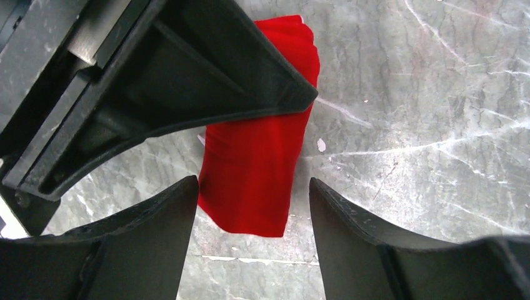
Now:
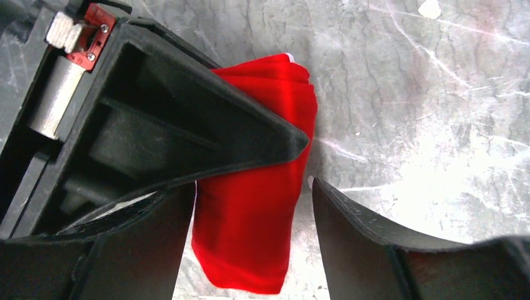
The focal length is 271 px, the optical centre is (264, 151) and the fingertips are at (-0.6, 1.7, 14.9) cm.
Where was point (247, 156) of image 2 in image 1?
[267, 103]
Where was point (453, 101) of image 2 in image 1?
[451, 76]
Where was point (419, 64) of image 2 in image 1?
[424, 41]
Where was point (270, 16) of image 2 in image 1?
out of view
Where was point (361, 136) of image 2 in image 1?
[369, 103]
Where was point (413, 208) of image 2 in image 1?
[410, 172]
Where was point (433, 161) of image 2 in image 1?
[431, 129]
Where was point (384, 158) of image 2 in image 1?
[388, 125]
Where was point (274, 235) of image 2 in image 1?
[279, 185]
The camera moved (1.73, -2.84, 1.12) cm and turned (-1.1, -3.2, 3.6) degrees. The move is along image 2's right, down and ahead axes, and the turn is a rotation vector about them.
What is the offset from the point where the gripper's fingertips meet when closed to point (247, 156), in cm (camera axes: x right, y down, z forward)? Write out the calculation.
Same point in image 1: (267, 103)
Lens distortion: small
With the camera's turn undone = (267, 103) rotated by (1.1, 3.2, -3.6) degrees = (279, 97)
Parallax in y = 97 − 156 = -59 px
Pixels from centre = 97 − 151 = -54 px
Depth = (focal length × move down − pixels from centre × move ahead) ÷ parallax = (271 × (-2.84) − (-54) × 1.12) ÷ (-59) = (-769.64 − (-60.48)) ÷ (-59) = -709.16 ÷ (-59) = 12.0 cm
Right of the camera = (x − centre x) × depth ÷ focal length = (247 − 264) × 12.0 ÷ 271 = -0.8 cm
Down from the camera = (y − centre y) × depth ÷ focal length = (156 − 151) × 12.0 ÷ 271 = 0.2 cm
Offset = (right, down, depth) − fingertips = (-0.8, 0.2, 12.0) − (-0.6, 1.7, 14.9) = (-0.2, -1.5, -2.9) cm
Would the fingertips close on that exact spot? no
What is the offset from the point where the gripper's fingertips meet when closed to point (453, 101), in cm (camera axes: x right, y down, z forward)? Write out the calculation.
Same point in image 1: (451, 76)
Lens distortion: small
With the camera's turn undone = (451, 76) rotated by (1.1, 3.2, -3.6) degrees = (470, 54)
Parallax in y = 54 − 101 = -47 px
Pixels from centre = 54 − 151 = -97 px
Depth = (focal length × move down − pixels from centre × move ahead) ÷ parallax = (271 × (-2.84) − (-97) × 1.12) ÷ (-47) = (-769.64 − (-108.64)) ÷ (-47) = -661 ÷ (-47) = 14.1 cm
Right of the camera ≈ 10.0 cm
Down from the camera ≈ -2.6 cm
Offset = (right, down, depth) − fingertips = (10.0, -2.6, 14.1) − (-0.6, 1.7, 14.9) = (10.6, -4.3, -0.8) cm
Would the fingertips close on that exact spot? no
